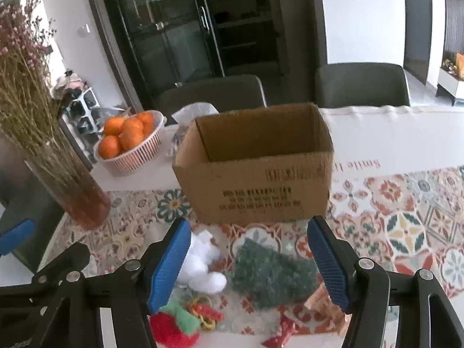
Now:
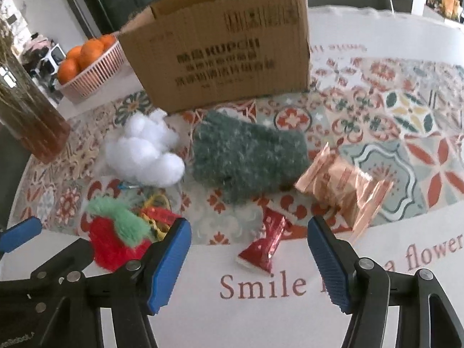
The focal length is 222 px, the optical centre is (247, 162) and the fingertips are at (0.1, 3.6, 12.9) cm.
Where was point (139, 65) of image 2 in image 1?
[188, 189]
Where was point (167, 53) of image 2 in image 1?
[215, 188]
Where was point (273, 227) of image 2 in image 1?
[286, 329]
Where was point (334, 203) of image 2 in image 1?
[330, 315]
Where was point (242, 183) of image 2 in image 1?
[268, 298]
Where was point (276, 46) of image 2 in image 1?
[303, 191]
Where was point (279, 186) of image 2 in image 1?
[293, 301]
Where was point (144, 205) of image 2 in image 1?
[191, 301]
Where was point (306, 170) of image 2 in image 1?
[314, 292]
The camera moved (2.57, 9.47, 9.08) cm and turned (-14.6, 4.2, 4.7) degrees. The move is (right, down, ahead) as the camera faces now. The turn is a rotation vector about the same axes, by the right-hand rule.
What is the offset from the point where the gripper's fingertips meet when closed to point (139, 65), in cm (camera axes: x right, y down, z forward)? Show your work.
Match in image 1: (188, 189)
Lens distortion: too large to triangulate
Estimated depth ≈ 24.5 cm
Right of the camera ≈ -14.2 cm
Down from the camera ≈ -12.7 cm
From the fingertips = (right, down, depth) - fingertips = (-14.2, -12.7, 24.5) - (0.1, 3.6, 12.9) = (-14.3, -16.3, 11.6) cm
Between the fingers? no
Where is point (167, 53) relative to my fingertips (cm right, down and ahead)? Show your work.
Match in image 1: (215, 188)
Lens distortion: too large to triangulate
Estimated depth ≈ 23.7 cm
Right of the camera ≈ -9.9 cm
Down from the camera ≈ -13.4 cm
From the fingertips = (right, down, depth) - fingertips = (-9.9, -13.4, 23.7) - (0.1, 3.6, 12.9) = (-10.0, -17.0, 10.8) cm
Between the fingers? no
